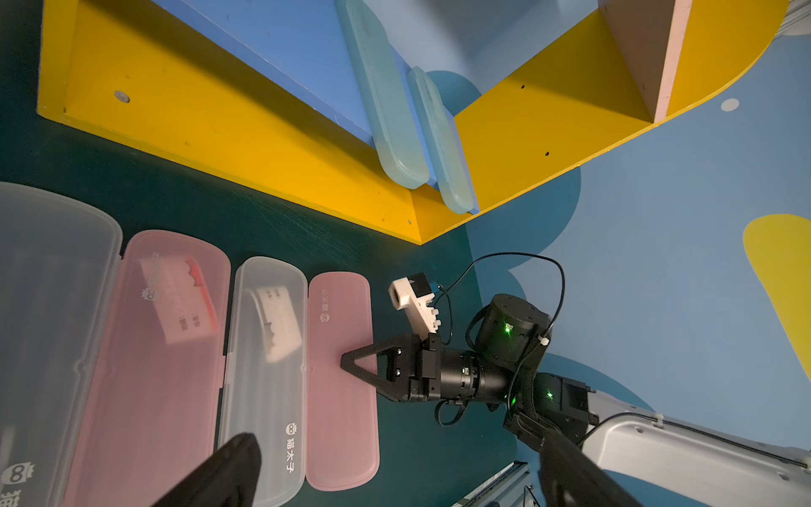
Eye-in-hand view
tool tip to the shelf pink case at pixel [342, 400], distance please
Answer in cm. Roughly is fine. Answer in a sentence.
Measured from the fingertips, the shelf pink case at pixel [342, 400] is 25 cm away.

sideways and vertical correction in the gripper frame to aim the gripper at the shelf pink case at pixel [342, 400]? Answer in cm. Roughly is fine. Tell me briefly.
You'd move 7 cm left and 17 cm down.

